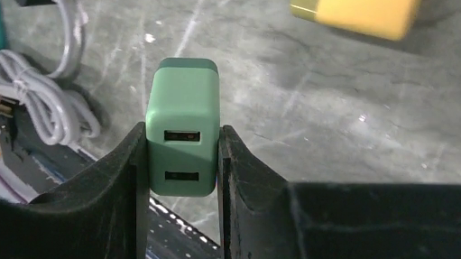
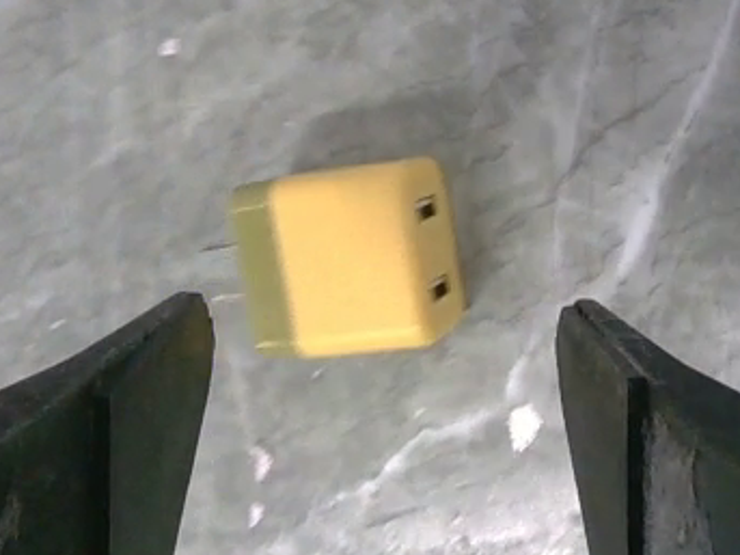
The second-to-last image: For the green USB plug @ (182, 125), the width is 2.6 cm.
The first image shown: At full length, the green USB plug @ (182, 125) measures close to 5.5 cm.
